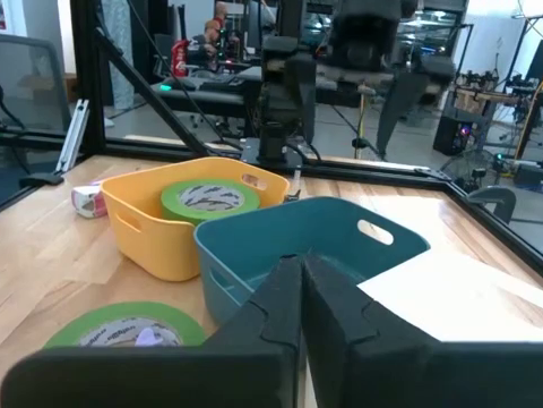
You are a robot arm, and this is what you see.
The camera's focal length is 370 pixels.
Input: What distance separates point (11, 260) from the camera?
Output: About 15.3 inches from the camera.
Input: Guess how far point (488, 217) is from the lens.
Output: It's 23.6 inches away.
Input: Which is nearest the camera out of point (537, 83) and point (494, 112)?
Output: Point (537, 83) is nearer.
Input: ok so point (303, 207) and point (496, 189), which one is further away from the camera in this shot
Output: That's point (496, 189).
